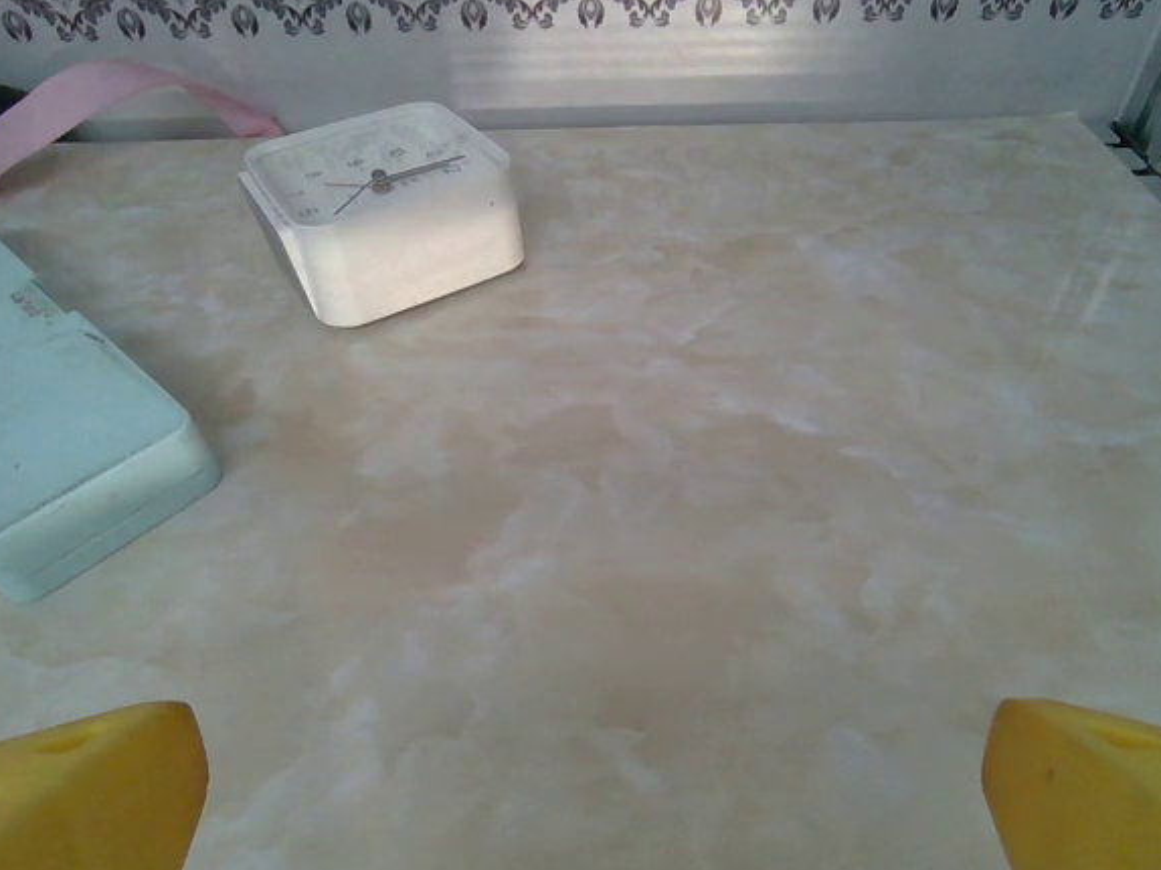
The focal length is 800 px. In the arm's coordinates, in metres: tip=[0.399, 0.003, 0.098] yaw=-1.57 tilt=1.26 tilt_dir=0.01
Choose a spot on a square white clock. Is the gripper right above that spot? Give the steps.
Square white clock: pixel (381, 207)
Where the gripper would land: below the image
Error right in the image ~ -0.078 m
Error up in the image ~ 0.221 m
Image right, in the arm's axes = (cos(yaw), sin(yaw)) = (cos(-1.57), sin(-1.57)) = (0.001, -1.000)
Image up, in the arm's axes = (-sin(yaw), cos(yaw)) = (1.000, 0.001)
Move = error right * image right + error up * image up = -0.078 * (0.001, -1.000) + 0.221 * (1.000, 0.001) = (0.221, 0.078) m
Goal = tip + move = (0.399, 0.003) + (0.221, 0.078) = (0.620, 0.081) m
Distance to move = sqrt(0.221**2 + 0.078**2) = 0.234 m
Lined up (within 0.02 m)? 0.234 >= 0.02, so no
